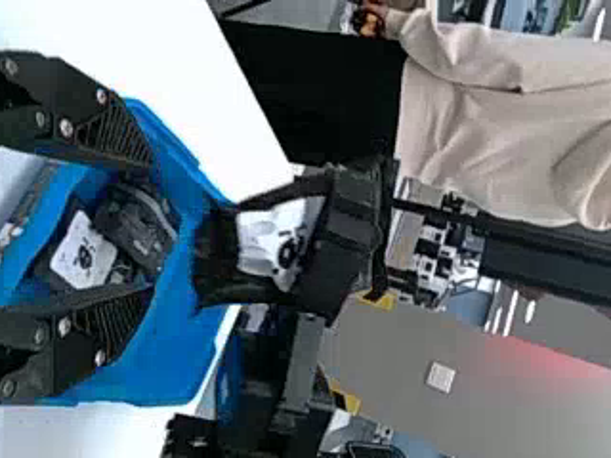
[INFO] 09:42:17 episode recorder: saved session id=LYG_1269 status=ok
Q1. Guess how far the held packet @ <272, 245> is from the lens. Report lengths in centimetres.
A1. 21.1

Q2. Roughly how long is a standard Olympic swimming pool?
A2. A standard Olympic swimming pool is 50 metres long.

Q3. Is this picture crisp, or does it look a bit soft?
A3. It looks rather soft and blurry, with some bright areas washed out to white.

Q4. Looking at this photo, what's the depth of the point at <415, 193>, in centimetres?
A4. 583.8

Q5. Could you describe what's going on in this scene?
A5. The view is turned sideways and shows a blue container on a white surface, with white and dark items inside. A black gripper holds a white item with a black design, while dark gripper fingers reach in from the left edge. A person in a light top and dark bottoms stands nearby, with a cluttered workspace behind.

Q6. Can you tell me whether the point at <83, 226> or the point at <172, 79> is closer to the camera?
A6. point at <83, 226>

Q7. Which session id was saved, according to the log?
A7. LYG_1269

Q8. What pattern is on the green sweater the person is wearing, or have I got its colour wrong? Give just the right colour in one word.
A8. Beige

